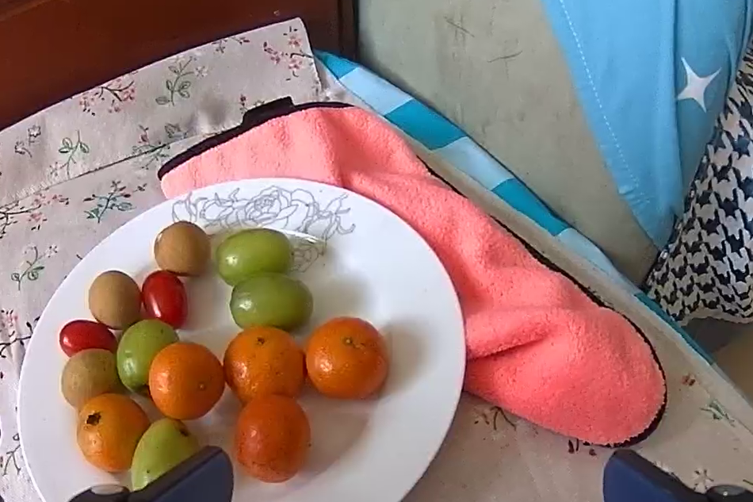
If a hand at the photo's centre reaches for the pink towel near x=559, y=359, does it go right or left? right
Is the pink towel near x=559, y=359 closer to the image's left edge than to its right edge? no
